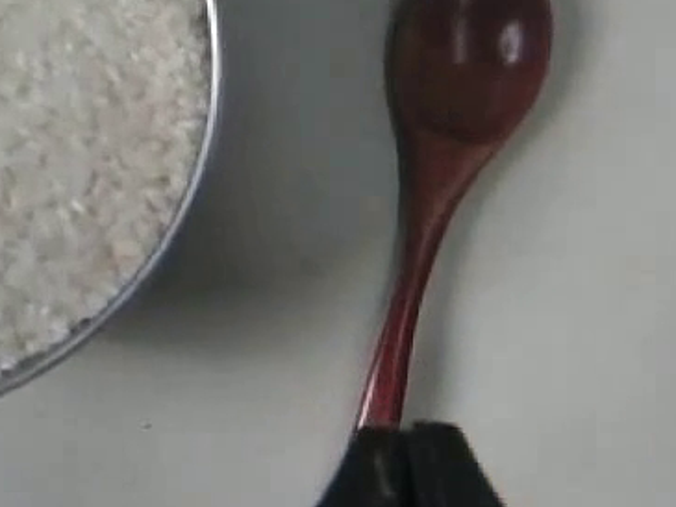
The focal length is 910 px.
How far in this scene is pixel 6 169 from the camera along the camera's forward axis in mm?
182

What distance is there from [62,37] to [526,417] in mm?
146

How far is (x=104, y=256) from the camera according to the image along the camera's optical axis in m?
0.179

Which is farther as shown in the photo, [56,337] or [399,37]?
[399,37]

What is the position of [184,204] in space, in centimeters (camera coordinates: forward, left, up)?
(17.2, 2.8, 0.9)

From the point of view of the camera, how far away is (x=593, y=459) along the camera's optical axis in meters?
0.242

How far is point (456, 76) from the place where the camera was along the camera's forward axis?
0.732 feet

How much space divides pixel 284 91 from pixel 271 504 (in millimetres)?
107

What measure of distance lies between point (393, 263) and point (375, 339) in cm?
2.1

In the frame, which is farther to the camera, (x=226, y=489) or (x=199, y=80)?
(x=226, y=489)

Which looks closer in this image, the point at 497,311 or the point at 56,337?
the point at 56,337

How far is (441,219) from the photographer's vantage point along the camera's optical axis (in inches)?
9.25

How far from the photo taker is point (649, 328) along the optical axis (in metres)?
0.243

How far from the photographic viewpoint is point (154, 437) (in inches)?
9.34

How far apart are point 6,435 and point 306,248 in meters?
0.087

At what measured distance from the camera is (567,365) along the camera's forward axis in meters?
0.242

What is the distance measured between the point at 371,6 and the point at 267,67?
3.2 cm

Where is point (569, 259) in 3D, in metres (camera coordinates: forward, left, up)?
(0.242, -0.062, -0.002)

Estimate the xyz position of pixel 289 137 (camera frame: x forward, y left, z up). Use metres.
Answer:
(0.239, 0.012, 0.030)

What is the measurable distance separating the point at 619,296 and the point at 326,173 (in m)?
0.086

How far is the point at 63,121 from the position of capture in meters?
0.183
